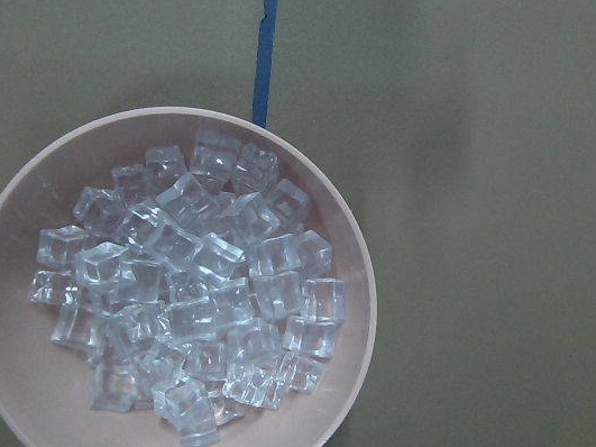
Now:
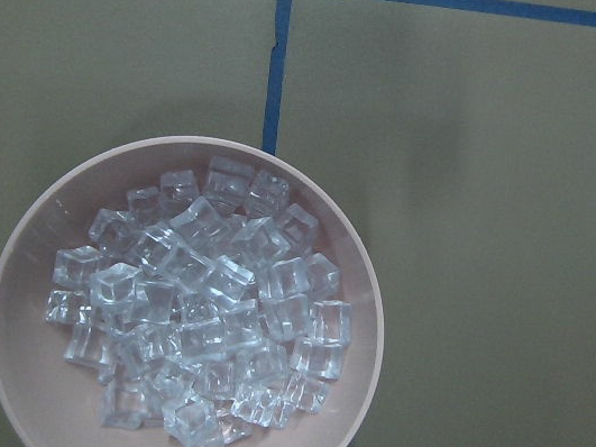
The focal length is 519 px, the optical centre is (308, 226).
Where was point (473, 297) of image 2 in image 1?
[470, 274]
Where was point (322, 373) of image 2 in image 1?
[315, 352]
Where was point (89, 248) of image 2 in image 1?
[74, 228]
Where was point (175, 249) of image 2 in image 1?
[162, 227]
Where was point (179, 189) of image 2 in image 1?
[165, 165]
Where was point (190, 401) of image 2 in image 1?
[181, 382]
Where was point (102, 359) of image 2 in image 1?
[90, 341]
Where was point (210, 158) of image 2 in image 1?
[196, 132]
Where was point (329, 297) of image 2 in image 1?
[321, 274]
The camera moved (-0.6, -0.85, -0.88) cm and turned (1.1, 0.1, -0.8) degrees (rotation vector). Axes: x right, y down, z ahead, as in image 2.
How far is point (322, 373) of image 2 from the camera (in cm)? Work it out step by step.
In image 1: (315, 352)
Lens distortion: small
Corrected for the turn = (315, 352) rotated by (-1.1, -0.1, 0.8) degrees = (312, 363)
Disparity in x = 312 - 322 = -10 px
Pixels from centre = 312 - 308 = 4 px
Depth = (focal length × move right - pixels from centre × move ahead) / disparity = (519 × (-0.6) - 4 × (-0.88)) / (-10) = (-311.4 - (-3.52)) / (-10) = -307.88 / (-10) = 30.8 cm
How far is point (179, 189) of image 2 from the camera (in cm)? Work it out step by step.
In image 1: (165, 165)
Lens distortion: small
Corrected for the turn = (165, 165) rotated by (-1.1, -0.1, 0.8) degrees = (165, 173)
Disparity in y = 173 - 189 = -16 px
Pixels from centre = 173 - 226 = -53 px
Depth = (focal length × move down - pixels from centre × move ahead) / disparity = (519 × (-0.85) - (-53) × (-0.88)) / (-16) = (-441.15 - 46.64) / (-16) = -487.79 / (-16) = 30.5 cm
